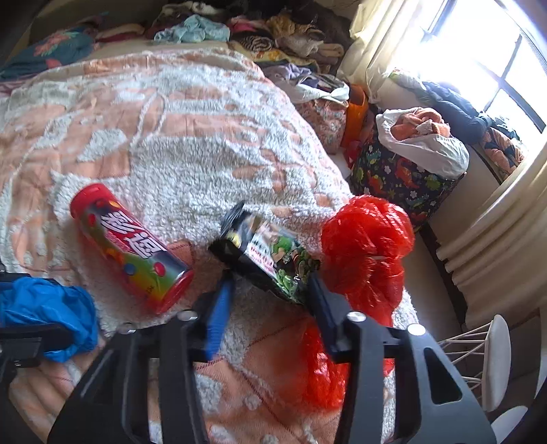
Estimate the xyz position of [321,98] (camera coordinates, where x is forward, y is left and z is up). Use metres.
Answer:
(0.965, -0.267, 0.679)

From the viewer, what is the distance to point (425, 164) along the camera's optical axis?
2.137 ft

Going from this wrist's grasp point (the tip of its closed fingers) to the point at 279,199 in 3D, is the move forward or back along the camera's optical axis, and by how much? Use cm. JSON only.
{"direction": "forward", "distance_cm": 4.1}

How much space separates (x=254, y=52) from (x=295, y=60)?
0.29 m

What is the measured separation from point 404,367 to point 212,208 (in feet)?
0.48

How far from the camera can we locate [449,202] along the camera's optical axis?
2.766 feet

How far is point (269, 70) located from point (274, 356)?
1.37 meters

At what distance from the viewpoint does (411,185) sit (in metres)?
0.74

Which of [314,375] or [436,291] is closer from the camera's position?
[314,375]

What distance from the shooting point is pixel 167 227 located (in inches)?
5.07

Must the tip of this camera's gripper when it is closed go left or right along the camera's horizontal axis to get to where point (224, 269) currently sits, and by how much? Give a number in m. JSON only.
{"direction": "left", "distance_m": 0.029}

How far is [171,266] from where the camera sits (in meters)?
0.10

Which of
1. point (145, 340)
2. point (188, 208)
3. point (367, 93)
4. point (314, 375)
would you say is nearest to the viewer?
point (145, 340)

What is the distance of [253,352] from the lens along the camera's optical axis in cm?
10.2

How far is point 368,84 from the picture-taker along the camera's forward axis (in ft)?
3.64

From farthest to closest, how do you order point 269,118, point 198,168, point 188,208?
point 269,118 → point 198,168 → point 188,208

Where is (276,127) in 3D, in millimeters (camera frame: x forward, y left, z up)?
(227, -5, 113)

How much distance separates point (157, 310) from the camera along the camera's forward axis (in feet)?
0.28

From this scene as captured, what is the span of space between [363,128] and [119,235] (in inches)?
60.71

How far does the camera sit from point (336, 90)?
992mm

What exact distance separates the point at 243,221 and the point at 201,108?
7.07 inches

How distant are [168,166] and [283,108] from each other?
203 mm

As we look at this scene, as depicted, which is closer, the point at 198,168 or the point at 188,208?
the point at 188,208

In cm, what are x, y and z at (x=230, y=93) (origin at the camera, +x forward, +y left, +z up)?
(25.9, 6.1, 19.2)

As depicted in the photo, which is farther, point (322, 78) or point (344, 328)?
point (322, 78)

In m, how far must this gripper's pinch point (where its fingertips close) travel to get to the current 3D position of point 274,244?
0.03

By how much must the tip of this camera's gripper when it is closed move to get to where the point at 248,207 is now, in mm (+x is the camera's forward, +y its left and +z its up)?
(26, 19, 49)
